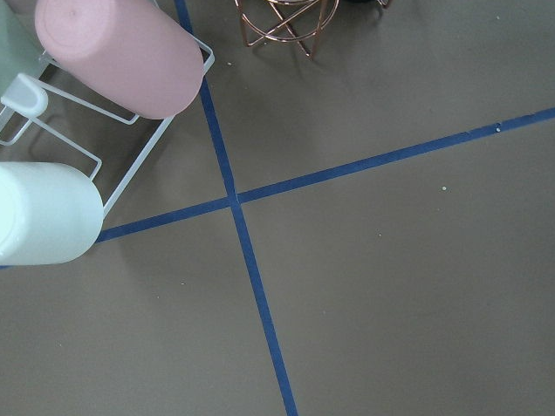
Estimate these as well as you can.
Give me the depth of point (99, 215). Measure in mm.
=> I'd estimate 299 mm.
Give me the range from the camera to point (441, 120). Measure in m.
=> Point (441, 120) sits about 0.389 m away.
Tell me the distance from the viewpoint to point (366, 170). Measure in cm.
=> It's 38.7 cm away.
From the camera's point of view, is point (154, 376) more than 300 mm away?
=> Yes.
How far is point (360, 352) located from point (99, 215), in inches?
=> Best guess: 10.3 in.
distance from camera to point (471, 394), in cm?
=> Approximately 38.5 cm.
